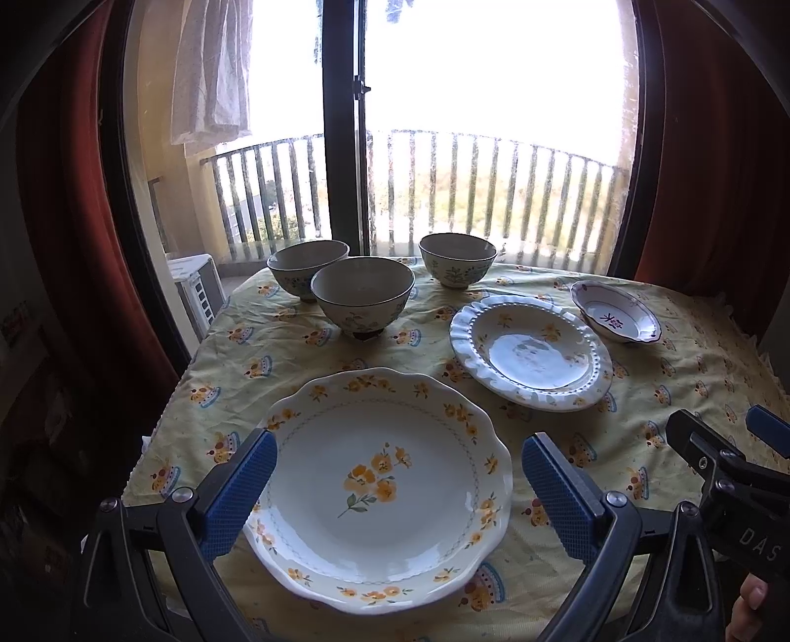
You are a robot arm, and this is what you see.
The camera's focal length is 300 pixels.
### Range to the ruffled white plate located at <522, 346>? Reply in plain English.
14.4 inches or so.

### What gripper opening do I need for the smaller patterned bowl located at <467, 263>? Reply in plain English.
The smaller patterned bowl located at <467, 263>: about 4.1 inches.

### Compare the smaller patterned bowl located at <467, 263> with the yellow cloth: which one is closer to the camera? Reply in plain English.
The yellow cloth is closer to the camera.

